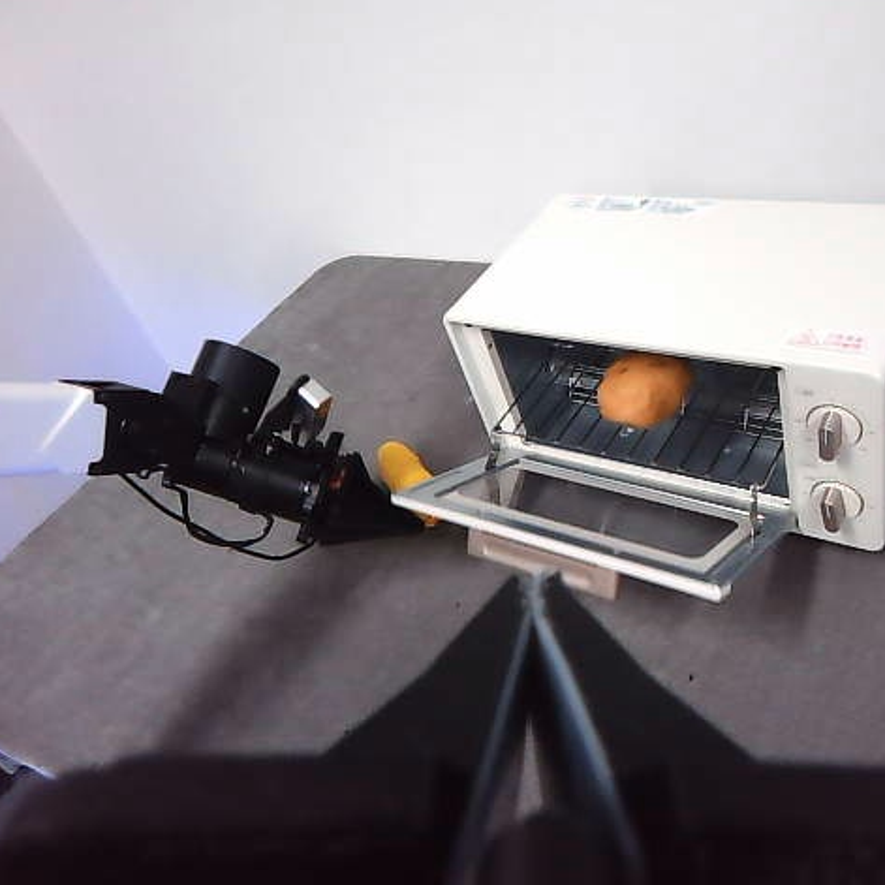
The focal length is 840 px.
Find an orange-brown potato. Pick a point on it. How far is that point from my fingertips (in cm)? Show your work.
Where the fingertips would meet: pixel (538, 594), depth ≈ 13.4 cm
Orange-brown potato: pixel (643, 388), depth ≈ 65.9 cm
Forward = object depth - fingertip depth = 65.9 - 13.4 = 52.5 cm
Right of the fingertips ≈ 8.1 cm
Down from the fingertips ≈ -6.0 cm
Straight-line distance = sqrt(forward^2 + right^2 + down^2) = sqrt(52.5^2 + 8.1^2 + (-6.0)^2) = 53.5 cm
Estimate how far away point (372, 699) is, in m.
0.689
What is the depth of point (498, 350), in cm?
72.4
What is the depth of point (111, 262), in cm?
156.8
